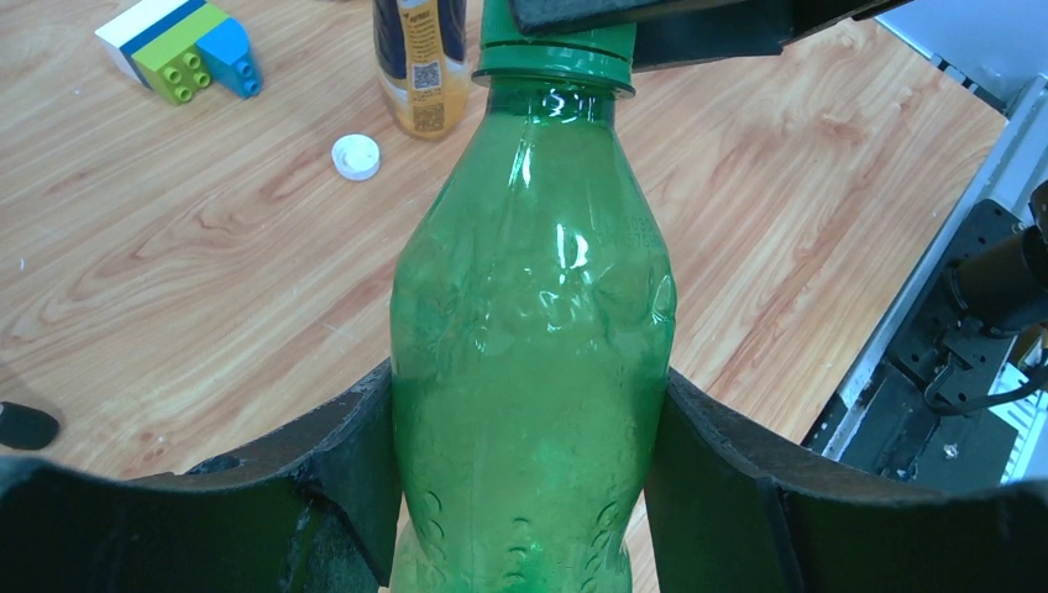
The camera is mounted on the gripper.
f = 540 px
If the white cap near [355, 151] and the green bottle near [533, 305] were lined up directly in front of the lens without changing how far each is from it, which would stay fully visible, the white cap near [355, 151] or the green bottle near [533, 305]?
The green bottle

Suppose the photo fades out column by column, beginning on the left. Is the white cap near [355, 151] gone before the middle of the picture?
Yes

Tap the green cap near [591, 54] on its side nearest the white cap near [355, 151]. Does it scoot left or right as the camera sees it?
Right

If an editor dragged the two together until they overlapped, respecting occlusion by depth, which of the green bottle near [533, 305] or the white cap near [355, 151] would get covered?
The white cap

